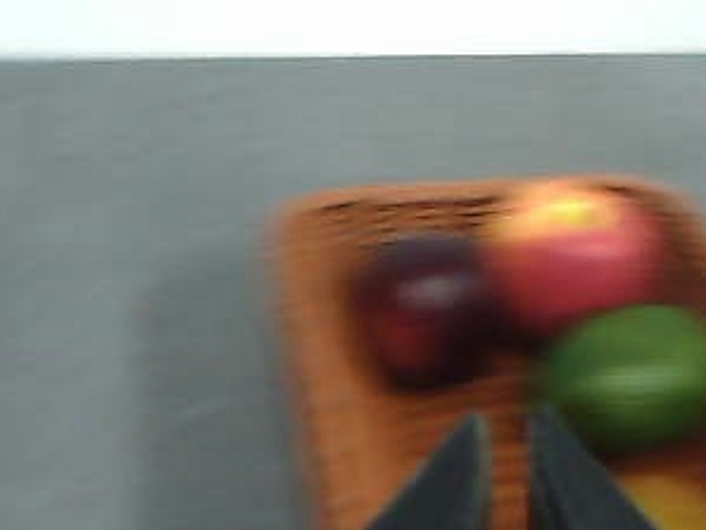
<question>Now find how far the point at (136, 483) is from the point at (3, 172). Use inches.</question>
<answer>Around 10.0in, point to point.</answer>
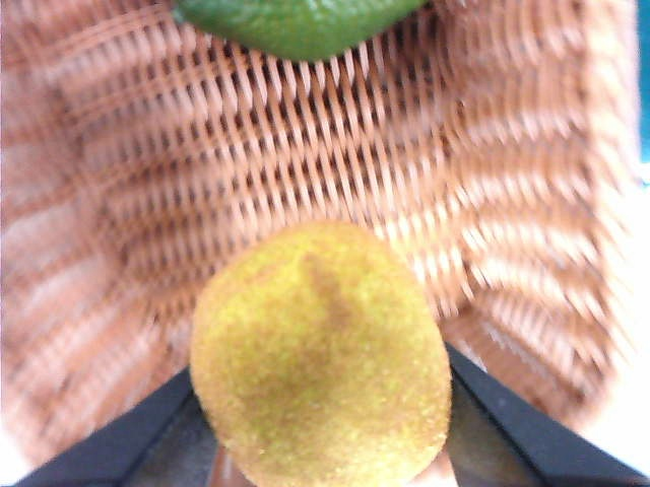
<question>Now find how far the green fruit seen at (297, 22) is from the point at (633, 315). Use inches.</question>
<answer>Around 4.9in, point to point.</answer>
